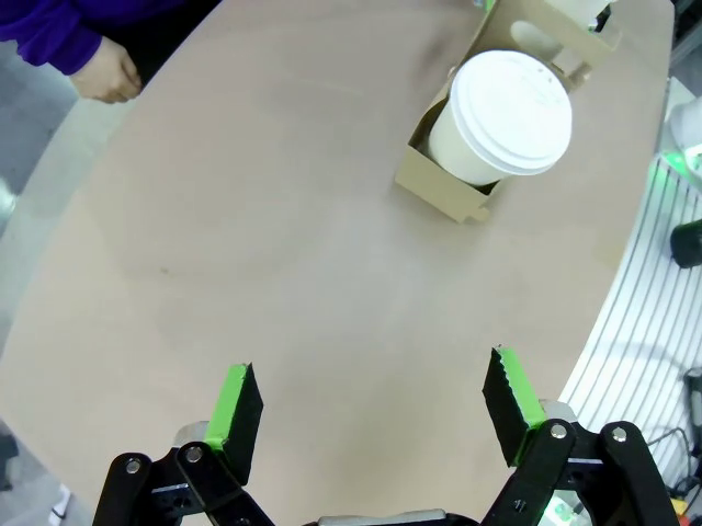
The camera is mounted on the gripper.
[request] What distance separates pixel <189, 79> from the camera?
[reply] About 42.3 cm from the camera.
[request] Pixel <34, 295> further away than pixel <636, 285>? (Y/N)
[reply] N
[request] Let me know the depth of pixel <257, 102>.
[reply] 41.8 cm, roughly.
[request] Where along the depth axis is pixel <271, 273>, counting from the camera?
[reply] The depth is 39.4 cm.
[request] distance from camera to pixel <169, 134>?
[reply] The camera is 41.3 cm from pixel <169, 134>.
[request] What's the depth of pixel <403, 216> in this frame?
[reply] 40.3 cm, roughly.
